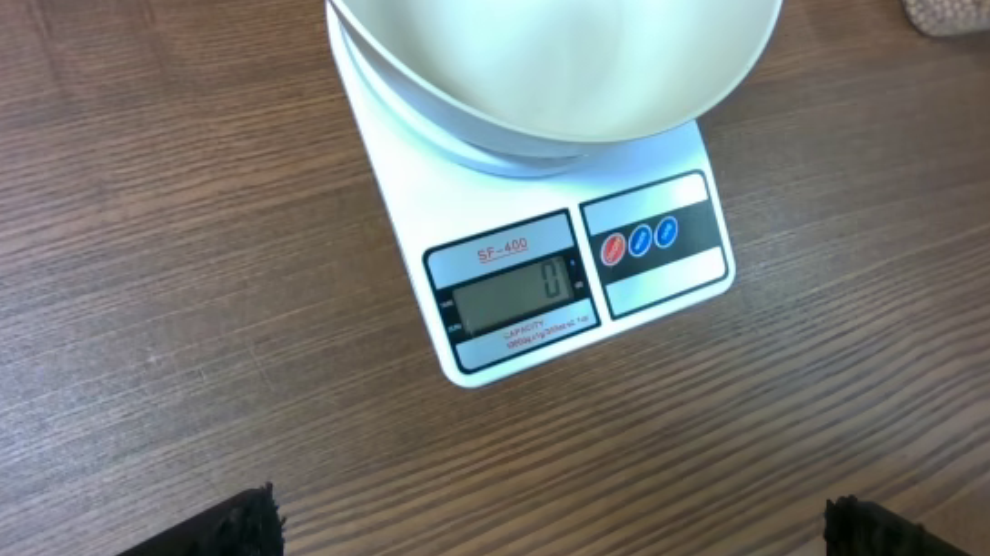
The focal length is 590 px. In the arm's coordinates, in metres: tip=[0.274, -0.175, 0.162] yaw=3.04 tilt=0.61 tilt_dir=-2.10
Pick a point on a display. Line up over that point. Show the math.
Display: at (516, 295)
Spot straight below the gripper: (456, 428)
Offset right in the image ≈ 0.023 m
Offset up in the image ≈ 0.058 m
Image right, in the arm's axes = (cos(yaw), sin(yaw)) = (cos(3.04), sin(3.04)) = (-0.995, 0.101)
Image up, in the arm's axes = (-sin(yaw), cos(yaw)) = (-0.101, -0.995)
Move = offset right × image right + offset up × image up = 0.023 × (-0.995, 0.101) + 0.058 × (-0.101, -0.995) = (-0.029, -0.055) m
New position = tip + move = (0.274, -0.175) + (-0.029, -0.055) = (0.245, -0.230) m
Distance to move = √((-0.029)² + (-0.055)²) = 0.062 m
Lined up before the move (within 0.02 m)? 0.062 ≥ 0.02, so no
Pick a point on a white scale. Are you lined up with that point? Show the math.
White scale: at (556, 258)
Spot straight below the gripper: (456, 428)
Offset right in the image ≈ 0.041 m
Offset up in the image ≈ 0.075 m
Image right, in the arm's axes = (cos(yaw), sin(yaw)) = (cos(3.04), sin(3.04)) = (-0.995, 0.101)
Image up, in the arm's axes = (-sin(yaw), cos(yaw)) = (-0.101, -0.995)
Move = offset right × image right + offset up × image up = 0.041 × (-0.995, 0.101) + 0.075 × (-0.101, -0.995) = (-0.048, -0.070) m
New position = tip + move = (0.274, -0.175) + (-0.048, -0.070) = (0.226, -0.245) m
Distance to move = √((-0.048)² + (-0.070)²) = 0.085 m
Lined up (within 0.02 m)? 0.085 ≥ 0.02, so no
